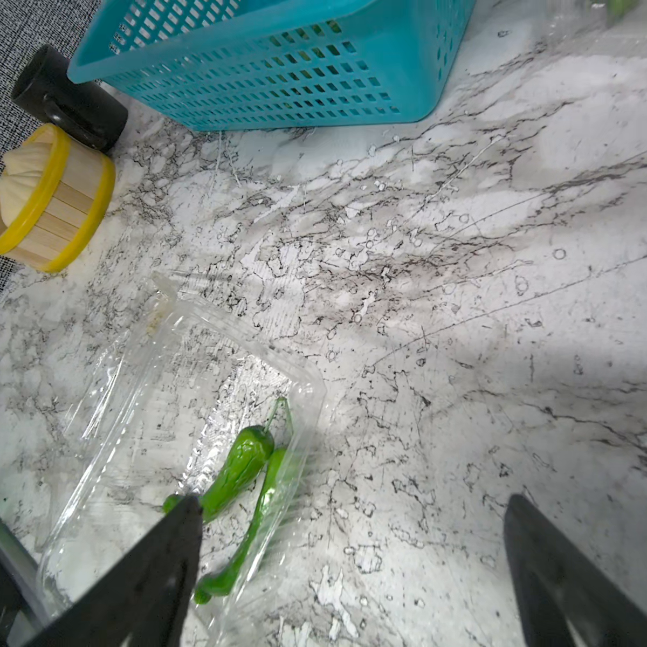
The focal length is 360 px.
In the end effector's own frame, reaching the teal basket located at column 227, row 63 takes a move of 0.086 m left, 0.119 m up and 0.224 m forward.
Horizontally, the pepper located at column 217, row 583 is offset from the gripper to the left.
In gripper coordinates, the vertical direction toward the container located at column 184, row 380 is down.
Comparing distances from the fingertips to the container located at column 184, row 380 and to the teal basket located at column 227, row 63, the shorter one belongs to the container.
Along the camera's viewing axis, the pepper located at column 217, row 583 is 0.192 m out.
